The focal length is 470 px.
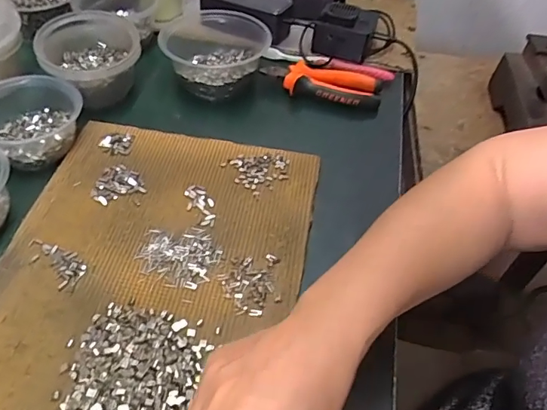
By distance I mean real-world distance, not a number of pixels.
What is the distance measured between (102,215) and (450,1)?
23.87 inches

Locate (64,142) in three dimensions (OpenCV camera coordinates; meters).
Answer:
(-0.217, -0.065, 0.480)

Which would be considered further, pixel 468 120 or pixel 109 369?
pixel 468 120

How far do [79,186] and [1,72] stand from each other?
20.7cm

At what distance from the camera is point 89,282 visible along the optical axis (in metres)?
0.397

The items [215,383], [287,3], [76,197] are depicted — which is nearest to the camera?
[215,383]

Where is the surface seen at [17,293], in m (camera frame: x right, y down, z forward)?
(-0.217, 0.075, 0.389)

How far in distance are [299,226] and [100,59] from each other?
333mm

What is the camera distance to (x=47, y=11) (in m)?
0.602

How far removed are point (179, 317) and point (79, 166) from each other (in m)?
0.214

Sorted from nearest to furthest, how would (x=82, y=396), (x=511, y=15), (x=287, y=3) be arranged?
(x=82, y=396)
(x=287, y=3)
(x=511, y=15)

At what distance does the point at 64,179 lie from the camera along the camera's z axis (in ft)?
1.559

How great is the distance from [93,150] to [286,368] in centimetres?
35.6

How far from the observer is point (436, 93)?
0.653m

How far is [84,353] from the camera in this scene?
350 mm

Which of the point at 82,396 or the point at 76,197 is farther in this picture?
the point at 76,197

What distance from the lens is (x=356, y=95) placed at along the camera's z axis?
1.899 feet

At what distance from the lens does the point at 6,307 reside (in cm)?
38.0

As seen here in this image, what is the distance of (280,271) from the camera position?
41.7cm

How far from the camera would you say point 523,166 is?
34.0 centimetres

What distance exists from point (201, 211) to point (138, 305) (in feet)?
0.374

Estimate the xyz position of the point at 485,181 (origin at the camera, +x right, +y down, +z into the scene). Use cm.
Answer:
(15.0, -1.7, 34.7)

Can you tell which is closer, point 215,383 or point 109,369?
point 215,383
